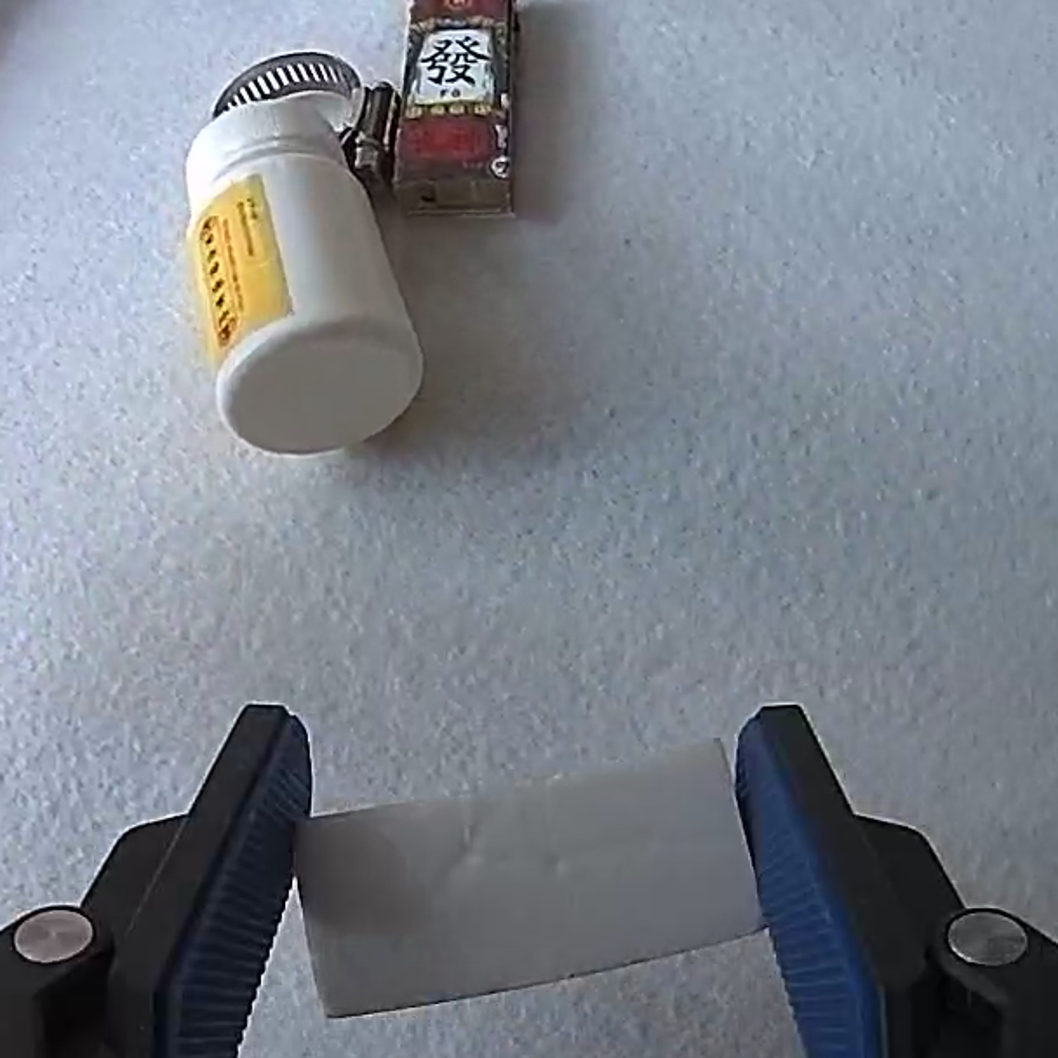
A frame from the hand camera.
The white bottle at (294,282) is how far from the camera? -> Roughly 6.5 inches
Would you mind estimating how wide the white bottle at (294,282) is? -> Roughly 1.3 inches
